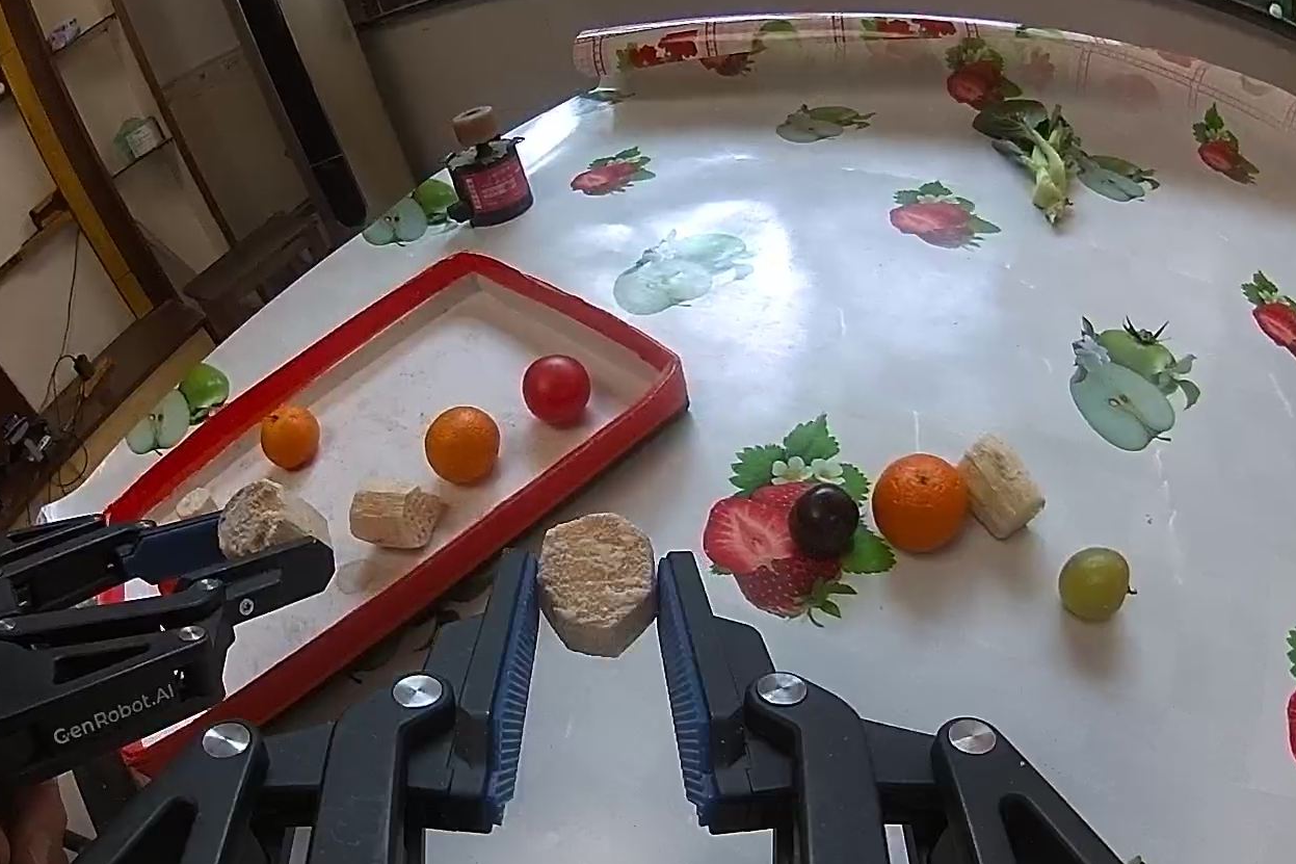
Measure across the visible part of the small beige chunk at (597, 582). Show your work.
Physical size ≈ 2.8 cm
Edge pixels: (597, 514), (597, 655)
Size in the image = 655 - 514 = 141 px
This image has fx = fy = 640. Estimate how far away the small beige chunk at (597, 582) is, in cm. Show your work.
Distance from the camera = focal length × physical size / size in the image = 640 × 2.8 / 141 = 12.7 cm
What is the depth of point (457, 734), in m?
0.072
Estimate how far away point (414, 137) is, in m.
2.123
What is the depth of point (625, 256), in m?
0.411
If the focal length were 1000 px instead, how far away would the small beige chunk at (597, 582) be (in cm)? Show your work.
Distance from the camera = focal length × physical size / size in the image = 1000 × 2.8 / 141 = 19.9 cm
